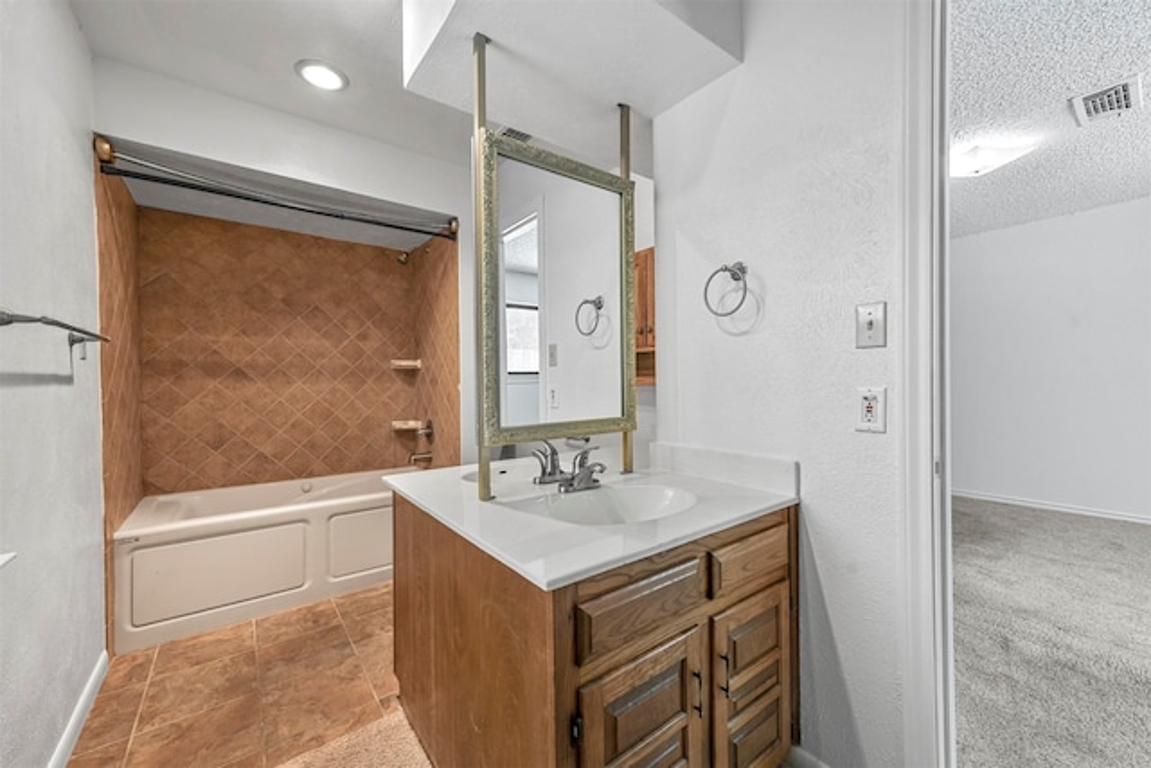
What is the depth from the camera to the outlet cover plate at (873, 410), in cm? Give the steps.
Edge pixels: (872, 387), (870, 432)
True size parallel to the image plane: about 12.0 cm
Apparent size = sqrt((872 - 870)^2 + (432 - 387)^2) = 45 px
Focal length: about 470 px
Depth = focal length * true size / apparent size = 470 * 12.0 / 45 = 125.3 cm
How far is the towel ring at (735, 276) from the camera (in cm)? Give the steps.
Edge pixels: (725, 264), (725, 317)
True size parallel to the image plane: about 17.3 cm
Apparent size = 317 - 264 = 53 px
Depth = focal length * true size / apparent size = 470 * 17.3 / 53 = 153.4 cm
